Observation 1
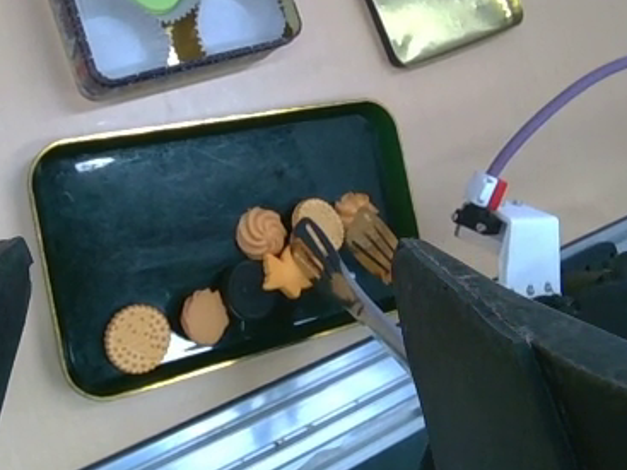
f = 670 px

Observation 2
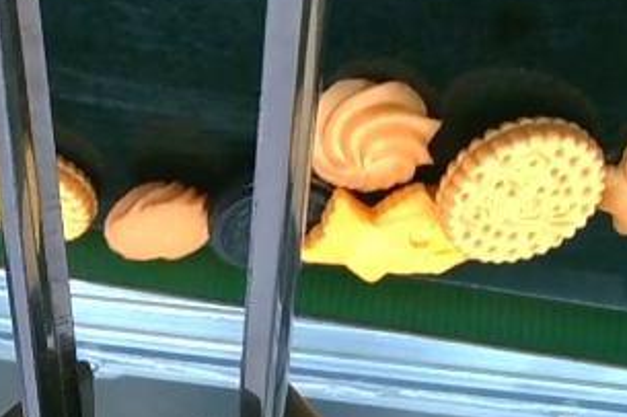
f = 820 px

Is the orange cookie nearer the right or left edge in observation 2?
right
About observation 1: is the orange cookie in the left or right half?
left
